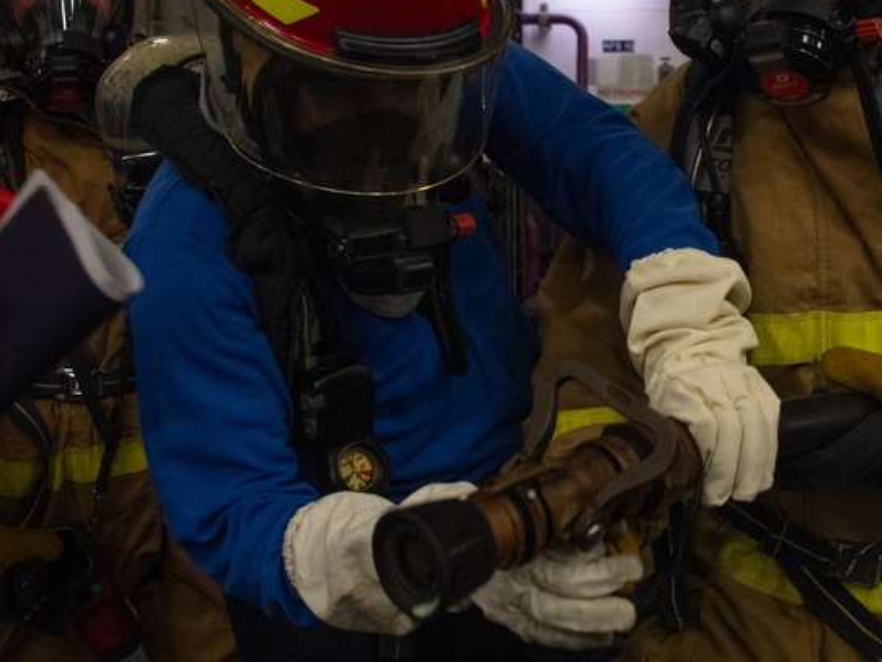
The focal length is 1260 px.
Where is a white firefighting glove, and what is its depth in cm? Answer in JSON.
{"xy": [705, 366], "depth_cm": 98.6}
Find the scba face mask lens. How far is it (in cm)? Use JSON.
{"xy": [61, 18], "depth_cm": 161.9}
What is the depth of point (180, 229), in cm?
99.6
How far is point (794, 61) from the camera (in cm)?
113.2
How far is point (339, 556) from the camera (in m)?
0.875
